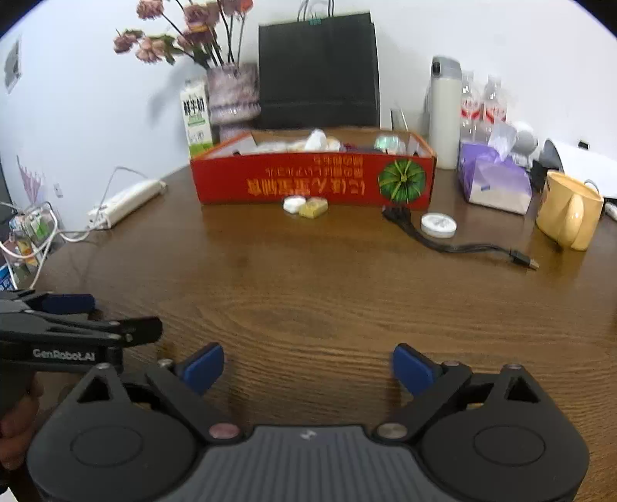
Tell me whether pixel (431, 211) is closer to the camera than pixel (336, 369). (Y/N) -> N
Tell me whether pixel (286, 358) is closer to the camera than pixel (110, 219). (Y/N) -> Y
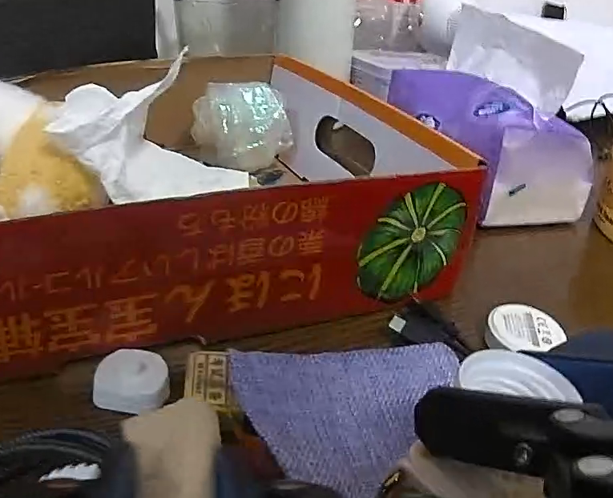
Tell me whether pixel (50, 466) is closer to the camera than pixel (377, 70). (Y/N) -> Y
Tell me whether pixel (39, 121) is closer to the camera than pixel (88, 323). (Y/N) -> N
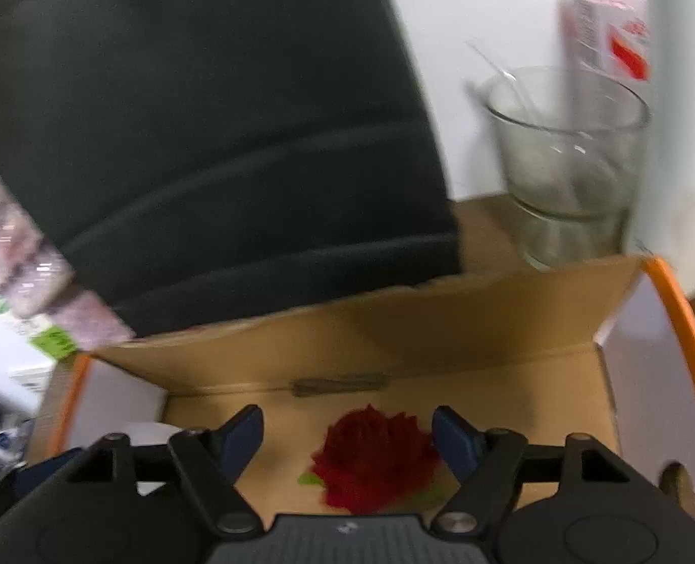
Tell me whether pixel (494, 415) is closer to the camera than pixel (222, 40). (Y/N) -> N
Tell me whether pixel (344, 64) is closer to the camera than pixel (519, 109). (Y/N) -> Y
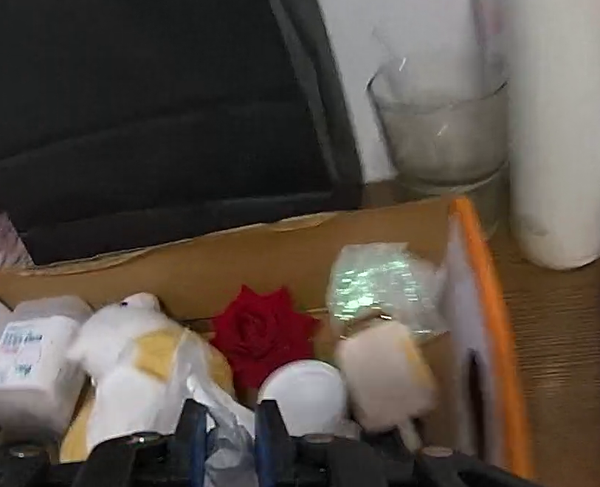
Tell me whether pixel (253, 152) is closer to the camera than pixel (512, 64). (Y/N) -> N
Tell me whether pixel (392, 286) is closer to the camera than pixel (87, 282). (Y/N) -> Y
